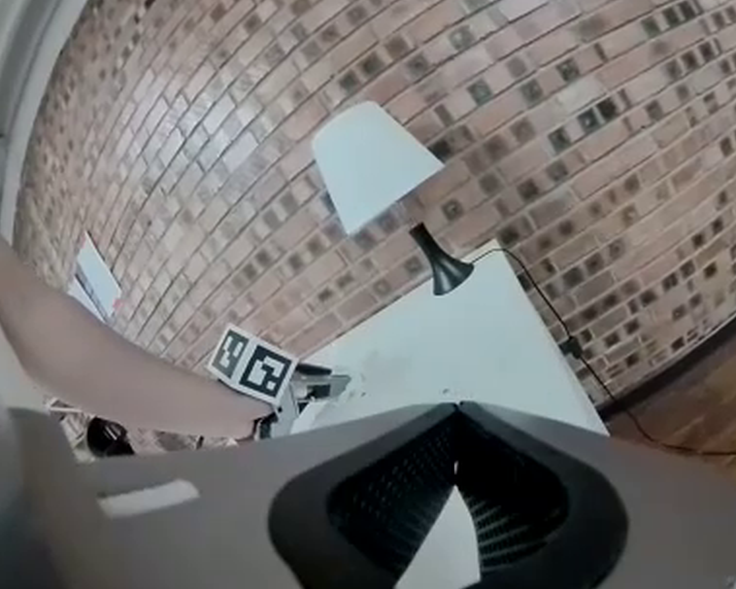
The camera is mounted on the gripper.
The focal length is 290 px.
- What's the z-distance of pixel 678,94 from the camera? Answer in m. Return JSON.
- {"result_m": 0.320}
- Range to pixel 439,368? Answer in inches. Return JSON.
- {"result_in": 13.7}
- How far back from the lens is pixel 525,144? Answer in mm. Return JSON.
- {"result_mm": 502}
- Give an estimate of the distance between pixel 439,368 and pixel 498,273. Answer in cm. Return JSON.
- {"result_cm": 20.0}
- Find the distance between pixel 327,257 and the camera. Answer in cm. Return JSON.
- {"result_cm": 74.7}
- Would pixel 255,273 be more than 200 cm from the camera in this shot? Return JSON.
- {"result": false}
